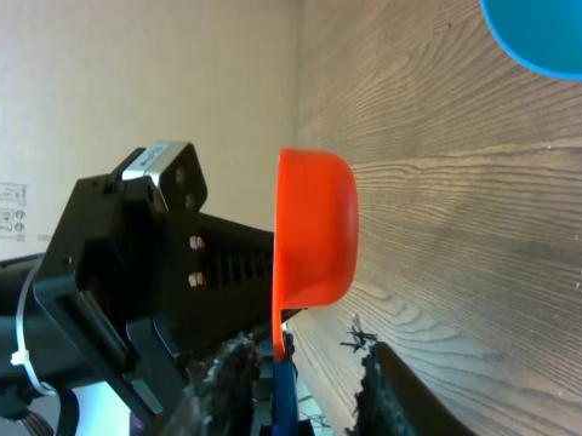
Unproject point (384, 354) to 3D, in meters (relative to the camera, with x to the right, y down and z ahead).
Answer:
(0.020, 0.029, 0.083)

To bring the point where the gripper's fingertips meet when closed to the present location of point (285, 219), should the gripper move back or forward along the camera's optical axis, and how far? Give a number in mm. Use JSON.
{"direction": "forward", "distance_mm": 24}

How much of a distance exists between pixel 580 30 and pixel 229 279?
19.6 centimetres

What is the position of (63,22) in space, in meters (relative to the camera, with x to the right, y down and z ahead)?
(-0.410, -0.355, 0.730)

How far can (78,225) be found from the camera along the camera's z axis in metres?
0.136

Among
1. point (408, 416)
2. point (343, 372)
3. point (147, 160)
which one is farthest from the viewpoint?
point (343, 372)

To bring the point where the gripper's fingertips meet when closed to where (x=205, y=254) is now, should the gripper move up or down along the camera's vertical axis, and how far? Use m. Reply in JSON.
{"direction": "up", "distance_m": 0.019}

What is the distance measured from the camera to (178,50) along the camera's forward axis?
0.785 m

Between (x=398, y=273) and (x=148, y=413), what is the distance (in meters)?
0.332

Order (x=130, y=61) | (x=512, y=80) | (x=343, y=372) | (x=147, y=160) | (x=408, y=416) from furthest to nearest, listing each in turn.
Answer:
1. (x=130, y=61)
2. (x=343, y=372)
3. (x=512, y=80)
4. (x=147, y=160)
5. (x=408, y=416)

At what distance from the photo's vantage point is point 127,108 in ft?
2.557

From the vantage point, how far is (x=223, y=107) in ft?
2.723

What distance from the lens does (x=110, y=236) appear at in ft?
0.440

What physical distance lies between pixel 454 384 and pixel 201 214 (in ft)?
0.958

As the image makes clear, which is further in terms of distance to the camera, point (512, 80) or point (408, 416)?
point (512, 80)

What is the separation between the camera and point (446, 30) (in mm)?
364

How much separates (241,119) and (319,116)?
0.214 meters

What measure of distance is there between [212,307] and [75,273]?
45mm

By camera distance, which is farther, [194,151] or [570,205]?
[570,205]

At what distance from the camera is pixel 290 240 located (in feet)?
0.386

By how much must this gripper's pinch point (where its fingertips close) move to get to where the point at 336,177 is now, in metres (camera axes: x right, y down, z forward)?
(0.009, -0.048, 0.032)

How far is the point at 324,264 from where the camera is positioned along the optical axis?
0.393ft

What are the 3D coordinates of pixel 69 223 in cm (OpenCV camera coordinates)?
(-7.4, 0.2, 13.6)

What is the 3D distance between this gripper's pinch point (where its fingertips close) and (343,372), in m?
0.520

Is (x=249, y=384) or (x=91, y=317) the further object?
(x=91, y=317)

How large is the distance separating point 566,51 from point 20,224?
2.835ft

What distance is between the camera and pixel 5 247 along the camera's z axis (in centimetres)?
75.3
